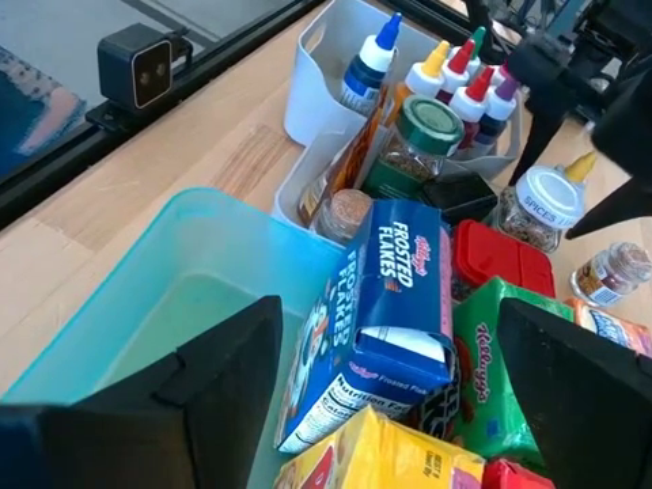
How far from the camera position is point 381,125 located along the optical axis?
290 mm

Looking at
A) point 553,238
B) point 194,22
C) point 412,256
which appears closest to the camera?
point 412,256

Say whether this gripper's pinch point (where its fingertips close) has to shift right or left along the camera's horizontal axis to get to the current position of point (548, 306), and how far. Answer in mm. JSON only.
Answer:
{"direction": "right", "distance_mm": 77}

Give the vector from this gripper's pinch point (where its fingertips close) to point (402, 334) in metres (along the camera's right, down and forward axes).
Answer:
(0.008, 0.012, 0.036)

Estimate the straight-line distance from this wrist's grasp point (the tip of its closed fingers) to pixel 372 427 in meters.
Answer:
0.040

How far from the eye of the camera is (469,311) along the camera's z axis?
198 mm

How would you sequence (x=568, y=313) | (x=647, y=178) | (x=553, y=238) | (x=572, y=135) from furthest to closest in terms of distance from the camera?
(x=572, y=135) → (x=553, y=238) → (x=647, y=178) → (x=568, y=313)

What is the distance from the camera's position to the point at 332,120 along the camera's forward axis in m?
0.344

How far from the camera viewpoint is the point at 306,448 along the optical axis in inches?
8.21

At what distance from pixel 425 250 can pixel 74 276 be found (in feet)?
0.666

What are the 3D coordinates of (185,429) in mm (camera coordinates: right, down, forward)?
(-18, 24, 59)

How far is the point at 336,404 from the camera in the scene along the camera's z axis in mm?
167

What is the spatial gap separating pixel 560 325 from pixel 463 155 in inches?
11.47

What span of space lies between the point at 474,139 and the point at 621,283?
17.4 cm

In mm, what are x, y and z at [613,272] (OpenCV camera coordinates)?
(243, 24, 357)

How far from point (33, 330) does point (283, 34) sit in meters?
0.393

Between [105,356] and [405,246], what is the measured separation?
163 mm

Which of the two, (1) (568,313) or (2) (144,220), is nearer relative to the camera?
(1) (568,313)

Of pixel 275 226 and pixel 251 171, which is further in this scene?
pixel 251 171

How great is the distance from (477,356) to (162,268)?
17.2cm

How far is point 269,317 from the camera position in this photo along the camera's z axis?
0.093 meters

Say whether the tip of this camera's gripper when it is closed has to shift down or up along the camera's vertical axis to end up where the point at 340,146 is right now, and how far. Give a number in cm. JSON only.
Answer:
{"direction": "up", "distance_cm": 9.3}

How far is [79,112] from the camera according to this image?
0.715 meters

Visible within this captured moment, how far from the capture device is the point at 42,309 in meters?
0.244

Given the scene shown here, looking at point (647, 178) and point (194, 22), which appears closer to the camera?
point (647, 178)

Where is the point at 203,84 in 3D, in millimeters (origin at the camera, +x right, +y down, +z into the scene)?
(-110, -144, 405)

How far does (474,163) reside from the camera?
1.089 feet
